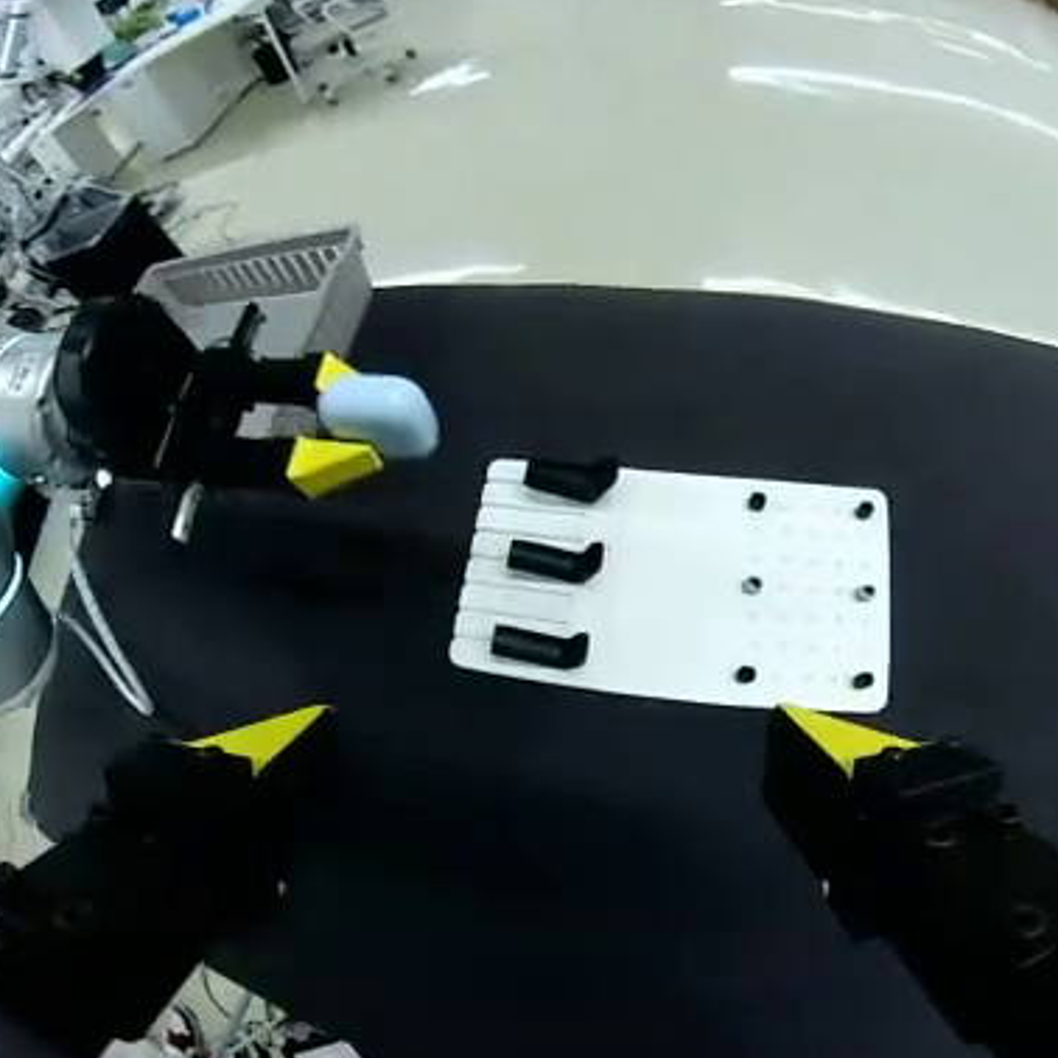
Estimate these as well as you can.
1. From the camera's point of view, which is nearer: the plate or the basket?
the plate
2. 4 inches wide hole, the plate pass or not
no
3. How far away does the held case sit from the point where this was shot?
around 9.3 inches
